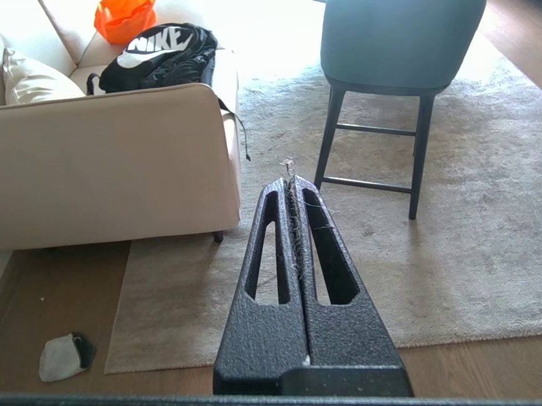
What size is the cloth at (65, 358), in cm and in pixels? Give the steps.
Real span ~ 12.3 cm
Edges: (58, 337), (72, 376)
Apparent span = sqrt((72 - 58)**2 + (376 - 337)**2) = 41 px
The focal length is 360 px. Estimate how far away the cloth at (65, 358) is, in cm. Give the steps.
Depth = focal length * real span / apparent span = 360 * 12.3 / 41 = 108.0 cm
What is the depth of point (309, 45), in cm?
229.5
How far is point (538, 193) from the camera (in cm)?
137.9
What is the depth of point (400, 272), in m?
1.207
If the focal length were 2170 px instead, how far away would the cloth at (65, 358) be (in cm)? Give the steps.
Depth = focal length * real span / apparent span = 2170 * 12.3 / 41 = 651.0 cm
